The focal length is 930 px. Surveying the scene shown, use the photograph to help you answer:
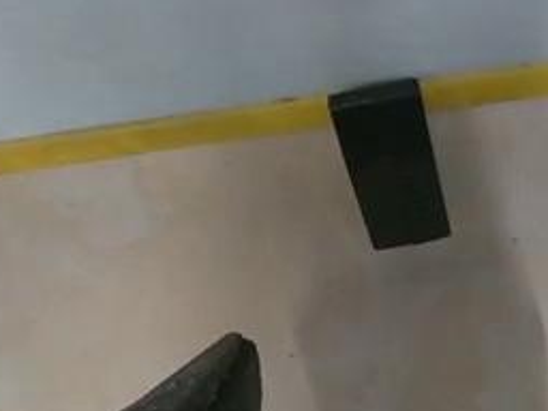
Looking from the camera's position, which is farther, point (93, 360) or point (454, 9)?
point (93, 360)

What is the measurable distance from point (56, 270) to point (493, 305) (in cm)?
7.9

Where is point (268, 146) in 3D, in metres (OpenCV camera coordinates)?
(0.000, -0.010, 0.170)

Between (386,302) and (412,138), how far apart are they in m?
0.042

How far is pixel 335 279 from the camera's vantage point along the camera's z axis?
0.166 metres

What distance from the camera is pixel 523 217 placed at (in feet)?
0.525

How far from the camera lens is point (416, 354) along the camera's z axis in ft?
0.534

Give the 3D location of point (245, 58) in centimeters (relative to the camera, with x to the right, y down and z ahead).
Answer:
(-0.3, -2.0, 12.9)

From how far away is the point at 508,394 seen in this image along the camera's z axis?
15.9cm

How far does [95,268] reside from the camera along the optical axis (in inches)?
6.87

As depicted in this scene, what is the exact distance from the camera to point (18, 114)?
0.139 metres

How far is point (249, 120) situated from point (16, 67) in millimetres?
32

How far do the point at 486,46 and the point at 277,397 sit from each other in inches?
2.98

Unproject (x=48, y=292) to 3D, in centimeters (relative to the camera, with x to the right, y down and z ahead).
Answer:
(-4.0, 1.6, 17.6)

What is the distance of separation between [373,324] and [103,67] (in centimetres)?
6.6

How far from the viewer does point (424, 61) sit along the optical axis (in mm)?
128

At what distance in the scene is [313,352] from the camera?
166 millimetres

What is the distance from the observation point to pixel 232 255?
0.557ft

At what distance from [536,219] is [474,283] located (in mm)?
16
